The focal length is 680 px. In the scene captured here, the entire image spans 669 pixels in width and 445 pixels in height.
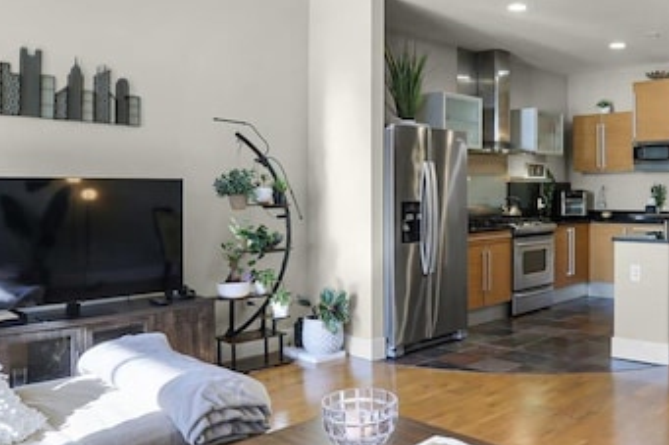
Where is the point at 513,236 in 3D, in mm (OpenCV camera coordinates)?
(1770, 138, 6509)

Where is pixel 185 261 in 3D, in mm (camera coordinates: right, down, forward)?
(-1042, 275, 5146)

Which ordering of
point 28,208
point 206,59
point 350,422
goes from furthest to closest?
point 206,59 > point 28,208 > point 350,422

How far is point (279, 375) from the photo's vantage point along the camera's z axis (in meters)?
4.88

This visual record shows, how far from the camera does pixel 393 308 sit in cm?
521

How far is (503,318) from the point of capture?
6.58 m

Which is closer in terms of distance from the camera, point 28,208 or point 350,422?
point 350,422

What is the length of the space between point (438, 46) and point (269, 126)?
2248 mm

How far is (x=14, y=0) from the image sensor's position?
4.36 meters

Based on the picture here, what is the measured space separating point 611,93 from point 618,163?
0.93 metres

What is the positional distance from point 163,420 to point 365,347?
2929 mm

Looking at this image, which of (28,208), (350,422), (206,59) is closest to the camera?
(350,422)

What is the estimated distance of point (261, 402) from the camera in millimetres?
2512

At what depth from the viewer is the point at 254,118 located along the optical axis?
5439mm

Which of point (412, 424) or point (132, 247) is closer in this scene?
point (412, 424)

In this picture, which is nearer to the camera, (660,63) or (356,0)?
(356,0)

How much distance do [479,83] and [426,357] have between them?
3.28 metres

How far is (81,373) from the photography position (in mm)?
3068

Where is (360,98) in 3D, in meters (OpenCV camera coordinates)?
(0.21, -0.96, 5.21)

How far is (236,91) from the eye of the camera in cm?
534

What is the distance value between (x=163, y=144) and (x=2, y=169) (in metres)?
1.01

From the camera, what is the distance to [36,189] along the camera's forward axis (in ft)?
13.8

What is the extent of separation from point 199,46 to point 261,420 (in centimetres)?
339
